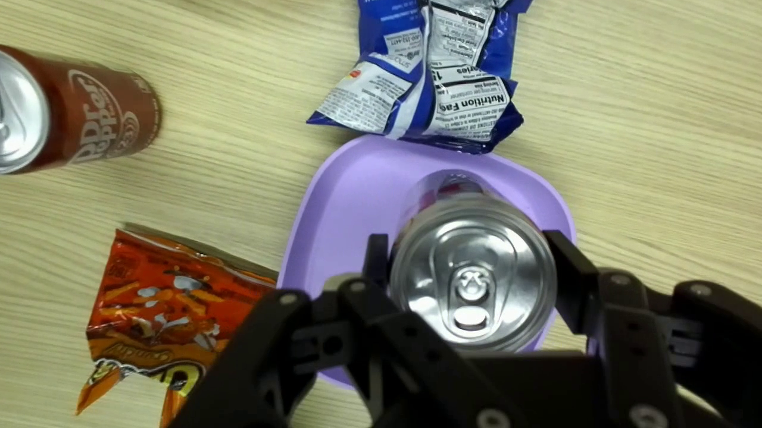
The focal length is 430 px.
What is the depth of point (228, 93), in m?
0.285
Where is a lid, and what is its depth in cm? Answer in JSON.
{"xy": [25, 109], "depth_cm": 18.5}
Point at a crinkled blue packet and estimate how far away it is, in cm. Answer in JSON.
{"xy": [424, 93], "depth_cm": 21.9}
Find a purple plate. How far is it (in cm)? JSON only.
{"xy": [353, 203], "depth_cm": 29.9}
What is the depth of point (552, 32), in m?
0.283
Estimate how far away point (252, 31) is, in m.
0.277
